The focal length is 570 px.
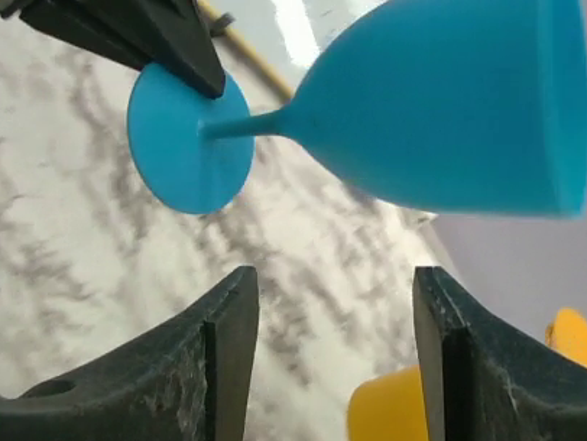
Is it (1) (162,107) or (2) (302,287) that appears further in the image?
(2) (302,287)

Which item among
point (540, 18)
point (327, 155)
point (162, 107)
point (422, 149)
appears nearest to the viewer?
point (540, 18)

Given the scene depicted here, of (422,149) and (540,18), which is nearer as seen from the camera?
(540,18)

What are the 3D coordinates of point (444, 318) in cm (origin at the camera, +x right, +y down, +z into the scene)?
(2.8, 1.8, 10.2)

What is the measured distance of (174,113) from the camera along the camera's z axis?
0.252m

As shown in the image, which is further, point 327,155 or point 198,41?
point 198,41

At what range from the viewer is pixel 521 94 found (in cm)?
14.3

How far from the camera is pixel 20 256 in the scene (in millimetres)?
444

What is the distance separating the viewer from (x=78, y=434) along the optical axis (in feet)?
0.179

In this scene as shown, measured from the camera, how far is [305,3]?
0.736 metres

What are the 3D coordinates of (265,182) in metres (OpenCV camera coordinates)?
(-0.030, -0.042, 0.649)

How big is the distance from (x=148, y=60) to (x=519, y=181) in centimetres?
16.5

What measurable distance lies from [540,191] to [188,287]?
405mm

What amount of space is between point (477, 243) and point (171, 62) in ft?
2.100

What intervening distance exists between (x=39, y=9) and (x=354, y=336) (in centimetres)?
47.2

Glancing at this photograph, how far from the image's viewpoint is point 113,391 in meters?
0.074

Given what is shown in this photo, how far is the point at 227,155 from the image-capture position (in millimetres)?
273

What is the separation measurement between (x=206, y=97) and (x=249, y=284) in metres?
0.149

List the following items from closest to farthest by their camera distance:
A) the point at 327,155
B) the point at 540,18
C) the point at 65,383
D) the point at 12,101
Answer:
the point at 65,383 → the point at 540,18 → the point at 327,155 → the point at 12,101

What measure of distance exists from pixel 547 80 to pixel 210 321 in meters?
0.102

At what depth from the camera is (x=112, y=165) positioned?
20.99 inches

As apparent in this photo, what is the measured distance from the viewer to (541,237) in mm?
732

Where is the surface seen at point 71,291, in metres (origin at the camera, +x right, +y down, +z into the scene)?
(-0.167, 0.053, 0.454)
